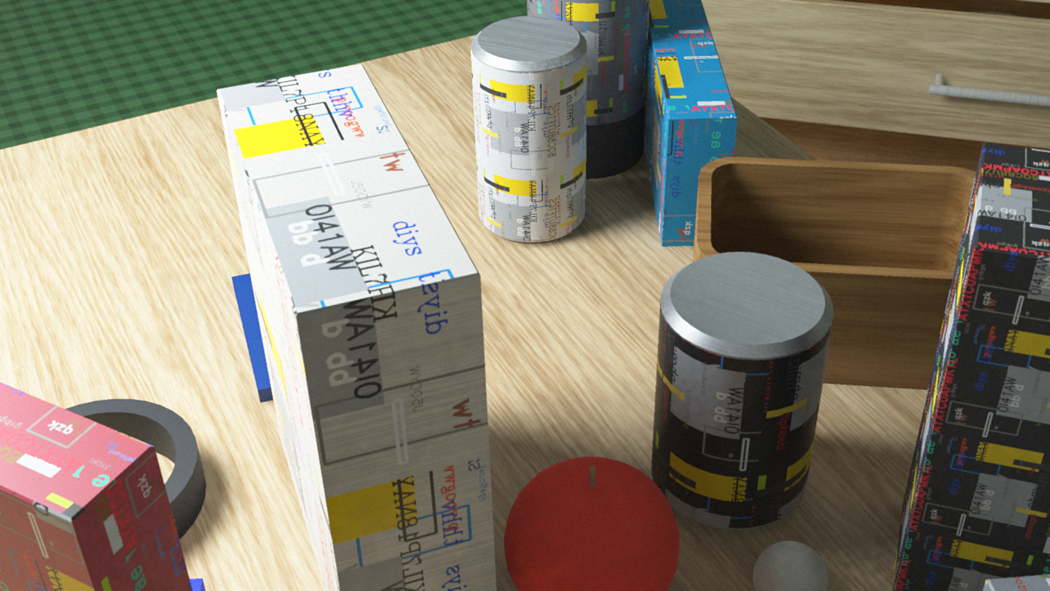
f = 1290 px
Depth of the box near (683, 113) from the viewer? Around 72.8 centimeters.
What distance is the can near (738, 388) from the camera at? Around 53.9 centimeters.
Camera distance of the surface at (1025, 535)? Around 50.1 centimeters.
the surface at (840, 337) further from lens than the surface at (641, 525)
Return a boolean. True
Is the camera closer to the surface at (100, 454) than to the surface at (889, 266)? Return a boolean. True
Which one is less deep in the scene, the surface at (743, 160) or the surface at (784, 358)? The surface at (784, 358).
